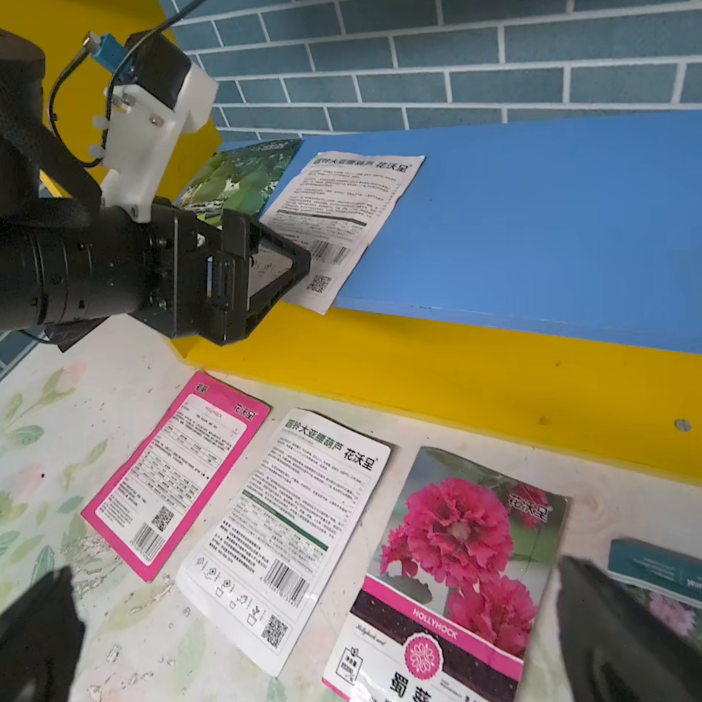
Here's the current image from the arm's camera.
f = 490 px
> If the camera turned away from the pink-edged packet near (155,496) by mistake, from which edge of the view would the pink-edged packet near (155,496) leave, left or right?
Left
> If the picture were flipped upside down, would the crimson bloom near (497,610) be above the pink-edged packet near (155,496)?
Yes
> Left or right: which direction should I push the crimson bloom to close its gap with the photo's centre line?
Left
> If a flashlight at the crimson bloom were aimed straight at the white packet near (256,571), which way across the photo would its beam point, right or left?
Left
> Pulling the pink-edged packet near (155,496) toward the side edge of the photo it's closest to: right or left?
Left
